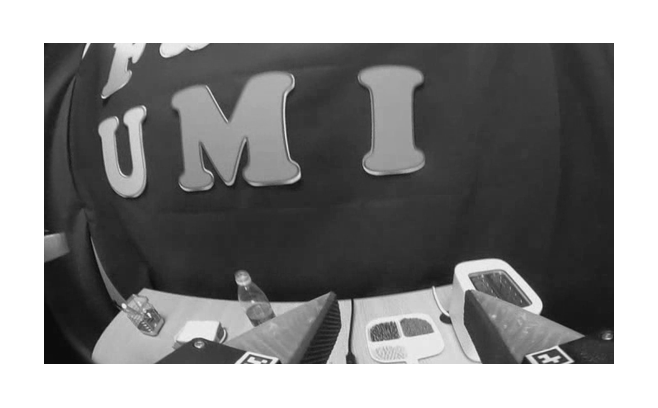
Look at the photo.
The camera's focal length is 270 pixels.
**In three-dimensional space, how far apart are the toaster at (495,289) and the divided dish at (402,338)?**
Approx. 23.7 cm

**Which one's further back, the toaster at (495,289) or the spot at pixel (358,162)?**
The spot at pixel (358,162)

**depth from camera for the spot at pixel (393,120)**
Approx. 63.5 cm

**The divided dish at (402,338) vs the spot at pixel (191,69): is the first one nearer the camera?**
Yes

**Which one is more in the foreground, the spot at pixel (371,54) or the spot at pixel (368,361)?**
The spot at pixel (368,361)

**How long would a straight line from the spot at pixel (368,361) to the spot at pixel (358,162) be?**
Approx. 54.0 cm

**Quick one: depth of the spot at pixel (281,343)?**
Approx. 9.8 cm

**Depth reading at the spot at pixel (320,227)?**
Approx. 72.1 cm

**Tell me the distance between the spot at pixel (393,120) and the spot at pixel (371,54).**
Approx. 21.4 cm

